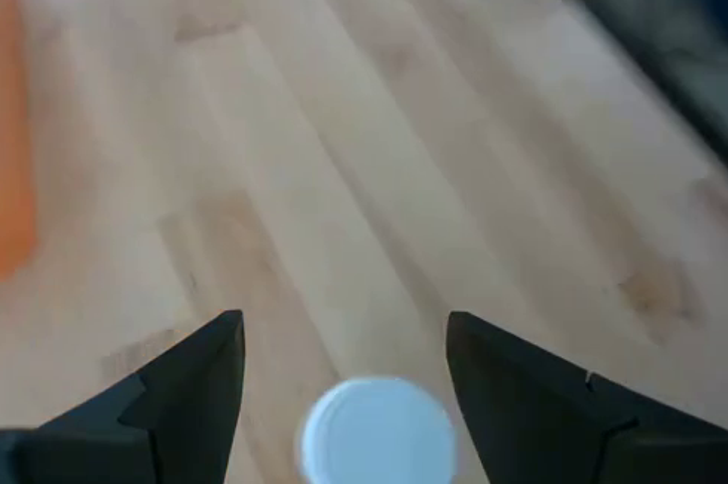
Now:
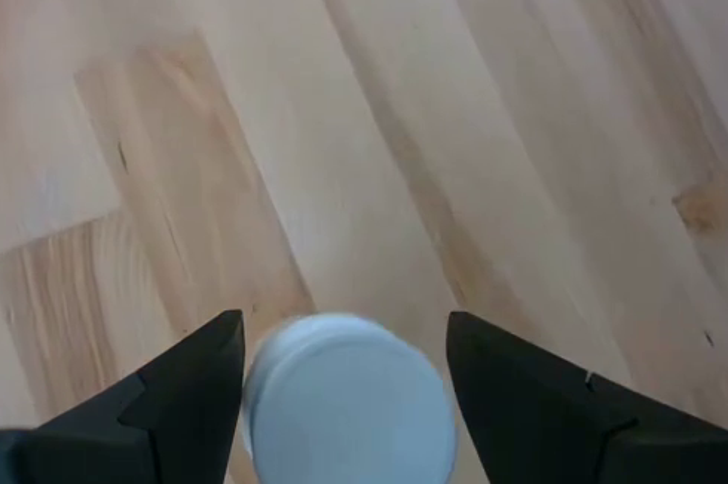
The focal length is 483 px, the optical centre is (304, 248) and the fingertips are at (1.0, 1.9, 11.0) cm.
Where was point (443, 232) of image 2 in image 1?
[438, 322]
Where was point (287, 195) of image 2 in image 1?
[318, 302]
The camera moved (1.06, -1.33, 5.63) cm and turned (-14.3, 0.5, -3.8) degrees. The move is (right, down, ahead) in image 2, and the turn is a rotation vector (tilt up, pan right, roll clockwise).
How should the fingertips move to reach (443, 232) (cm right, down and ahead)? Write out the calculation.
In image 1: (438, 322)
Lens distortion: small, but the shift is too small to rely on once the turn is undone
Depth ≈ 18.0 cm
Right of the camera = (x - centre x) × depth / focal length = (443 - 304) × 18.0 / 483 = 5.2 cm
Down from the camera = (y - centre y) × depth / focal length = (232 - 248) × 18.0 / 483 = -0.6 cm
Offset = (right, down, depth) - fingertips = (5.2, -0.6, 18.0) - (1.0, 1.9, 11.0) = (4.2, -2.5, 7.0) cm
Between the fingers? no
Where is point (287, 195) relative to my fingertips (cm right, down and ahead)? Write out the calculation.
In image 1: (318, 302)
Lens distortion: small
With the camera's turn undone = (318, 302) rotated by (14.3, -0.5, 3.8) degrees = (314, 182)
Disparity in x = 314 - 287 = 27 px
Pixels from centre = 314 - 304 = 10 px
Depth = (focal length × move right - pixels from centre × move ahead) / disparity = (483 × 1.06 - 10 × 5.63) / 27 = (511.98 - 56.3) / 27 = 455.68 / 27 = 16.9 cm
Right of the camera = (x - centre x) × depth / focal length = (287 - 304) × 16.9 / 483 = -0.6 cm
Down from the camera = (y - centre y) × depth / focal length = (195 - 248) × 16.9 / 483 = -1.9 cm
Offset = (right, down, depth) - fingertips = (-0.6, -1.9, 16.9) - (1.0, 1.9, 11.0) = (-1.6, -3.8, 5.9) cm
Between the fingers? no
